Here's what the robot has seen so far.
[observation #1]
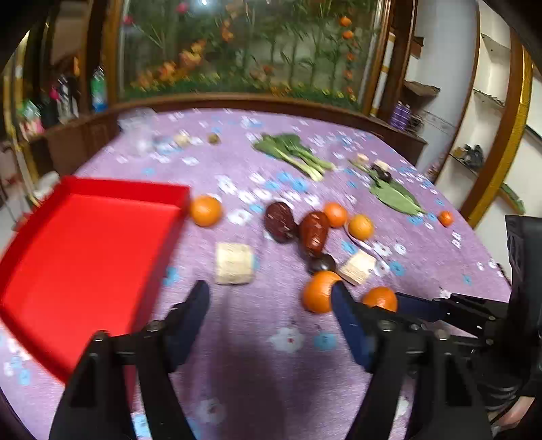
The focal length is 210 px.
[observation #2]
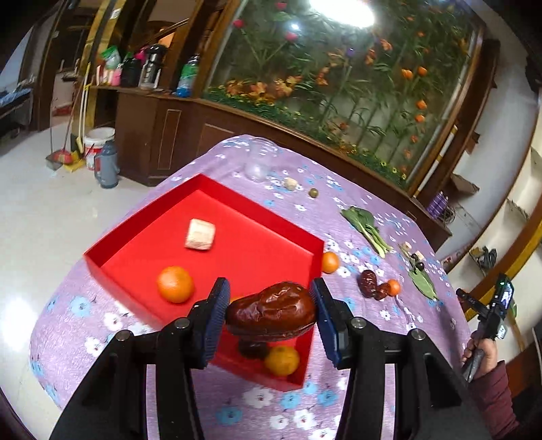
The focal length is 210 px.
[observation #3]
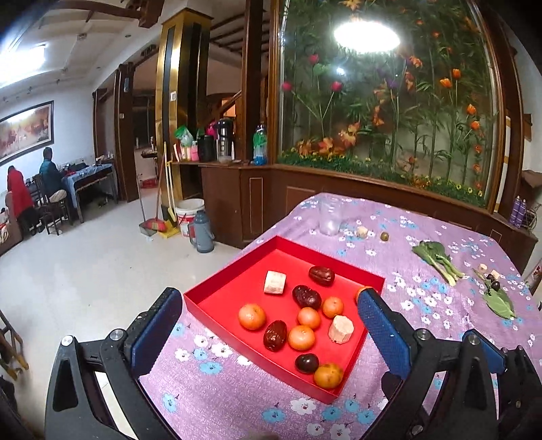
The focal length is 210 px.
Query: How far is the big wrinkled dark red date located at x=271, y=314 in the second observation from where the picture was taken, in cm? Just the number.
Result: 9.4
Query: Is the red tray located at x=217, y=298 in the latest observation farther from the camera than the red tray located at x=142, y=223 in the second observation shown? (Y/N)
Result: Y
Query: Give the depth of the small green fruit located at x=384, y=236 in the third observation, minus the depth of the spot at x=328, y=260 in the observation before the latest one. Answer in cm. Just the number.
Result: 18.7
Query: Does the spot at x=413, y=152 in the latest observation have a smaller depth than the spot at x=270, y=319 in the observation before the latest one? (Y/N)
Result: N
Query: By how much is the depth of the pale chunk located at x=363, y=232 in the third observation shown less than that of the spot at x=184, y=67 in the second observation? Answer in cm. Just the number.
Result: 49.1
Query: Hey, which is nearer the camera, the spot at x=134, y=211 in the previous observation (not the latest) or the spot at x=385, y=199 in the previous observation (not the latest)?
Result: spot at x=134, y=211 in the previous observation (not the latest)
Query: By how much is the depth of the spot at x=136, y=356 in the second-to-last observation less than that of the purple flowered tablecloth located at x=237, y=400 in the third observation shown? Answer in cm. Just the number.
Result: 10.7
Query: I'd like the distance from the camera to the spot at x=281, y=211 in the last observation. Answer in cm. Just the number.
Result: 168.3
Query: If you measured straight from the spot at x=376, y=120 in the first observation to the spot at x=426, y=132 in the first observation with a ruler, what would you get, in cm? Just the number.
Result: 51.2
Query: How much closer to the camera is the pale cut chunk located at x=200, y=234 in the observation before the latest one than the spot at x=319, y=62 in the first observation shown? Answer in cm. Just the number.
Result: 81.7
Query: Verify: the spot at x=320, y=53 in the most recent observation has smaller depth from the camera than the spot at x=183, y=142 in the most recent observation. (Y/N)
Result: Y
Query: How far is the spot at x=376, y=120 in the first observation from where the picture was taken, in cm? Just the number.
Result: 129.1
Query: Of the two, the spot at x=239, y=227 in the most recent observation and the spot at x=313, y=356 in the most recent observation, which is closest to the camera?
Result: spot at x=313, y=356 in the most recent observation
